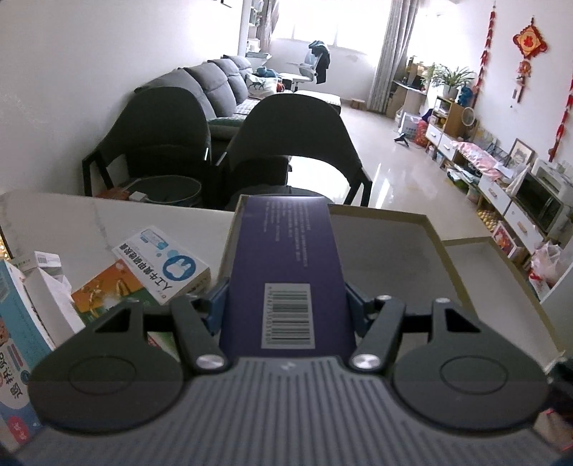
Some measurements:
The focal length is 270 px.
Along the camera's viewing axis, the surface at (371, 109) is 4.29 m out.
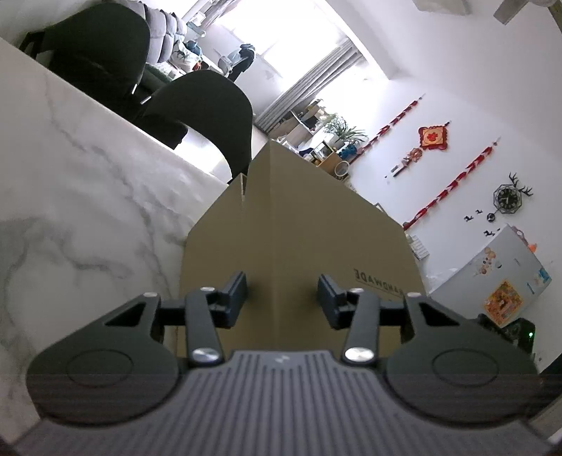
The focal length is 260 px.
Along the camera's viewing axis, the surface at (466, 275) is 1.26 m out.
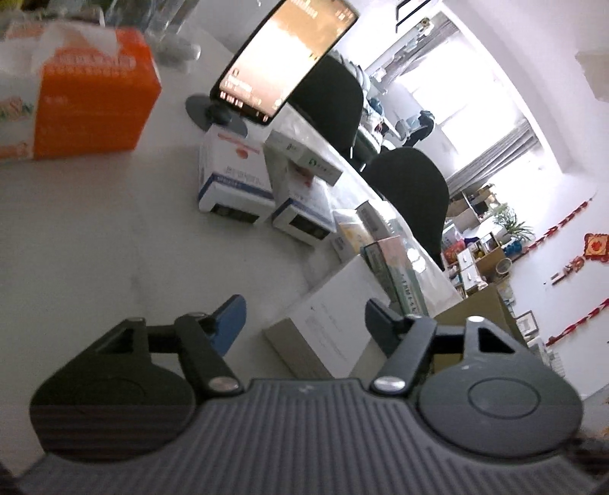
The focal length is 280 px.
Along the camera's viewing axis, the surface at (259, 284) is 0.20 m out.
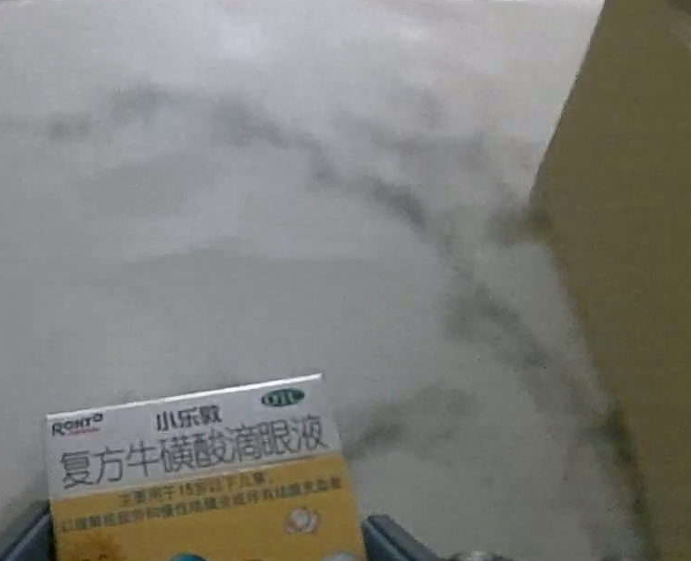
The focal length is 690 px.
Along the camera's viewing axis, the surface at (194, 77) is 0.27 m out.
